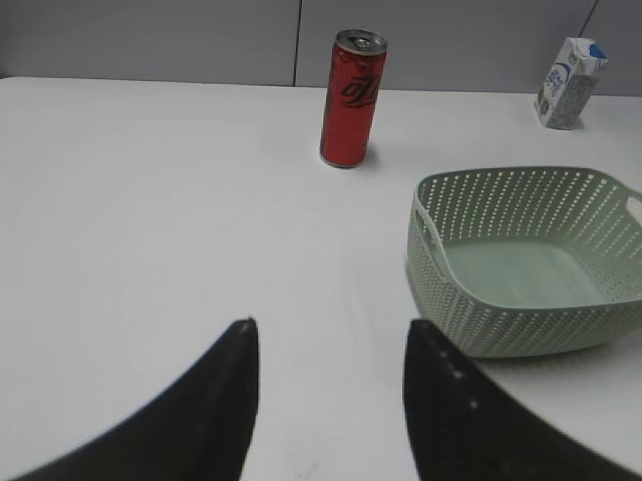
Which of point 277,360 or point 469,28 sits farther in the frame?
point 469,28

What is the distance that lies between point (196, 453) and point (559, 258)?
20.14 inches

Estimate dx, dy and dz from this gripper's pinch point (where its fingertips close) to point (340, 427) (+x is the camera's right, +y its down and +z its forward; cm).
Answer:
(1.1, 11.0, 22.4)

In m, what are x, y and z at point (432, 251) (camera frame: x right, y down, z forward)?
(0.102, 0.024, 0.448)

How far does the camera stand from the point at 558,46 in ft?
2.382

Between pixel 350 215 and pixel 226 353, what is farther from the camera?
pixel 350 215

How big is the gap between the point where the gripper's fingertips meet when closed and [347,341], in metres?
0.284

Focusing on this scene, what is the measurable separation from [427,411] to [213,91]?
63.7 centimetres

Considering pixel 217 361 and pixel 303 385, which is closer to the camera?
pixel 217 361

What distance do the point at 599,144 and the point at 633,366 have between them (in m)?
0.379

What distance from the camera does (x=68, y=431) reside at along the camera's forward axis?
0.327 m

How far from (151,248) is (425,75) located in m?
0.482

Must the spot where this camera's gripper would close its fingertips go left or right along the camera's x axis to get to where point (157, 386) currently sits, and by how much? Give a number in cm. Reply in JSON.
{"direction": "left", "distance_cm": 11.9}

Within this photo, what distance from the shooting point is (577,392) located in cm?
38.3

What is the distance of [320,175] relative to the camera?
0.559m

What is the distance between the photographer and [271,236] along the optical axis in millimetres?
478

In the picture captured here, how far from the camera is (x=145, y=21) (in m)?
0.622

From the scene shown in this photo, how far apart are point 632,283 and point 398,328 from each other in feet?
0.723

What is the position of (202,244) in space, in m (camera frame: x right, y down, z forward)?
(-0.111, 0.019, 0.461)

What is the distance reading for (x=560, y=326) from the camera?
0.352 metres

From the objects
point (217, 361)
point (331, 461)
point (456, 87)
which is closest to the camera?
point (217, 361)

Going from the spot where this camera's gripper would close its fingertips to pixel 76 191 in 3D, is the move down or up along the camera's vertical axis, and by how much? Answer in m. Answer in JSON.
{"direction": "up", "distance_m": 0.064}

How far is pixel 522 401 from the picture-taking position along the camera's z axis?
14.71 inches

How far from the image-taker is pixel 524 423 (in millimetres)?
76

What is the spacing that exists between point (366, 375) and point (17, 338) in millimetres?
263

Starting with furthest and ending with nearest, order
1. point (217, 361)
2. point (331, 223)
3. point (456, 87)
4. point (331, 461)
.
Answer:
point (456, 87), point (331, 223), point (331, 461), point (217, 361)

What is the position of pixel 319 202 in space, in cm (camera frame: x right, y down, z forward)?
(-0.2, -2.3, 52.4)
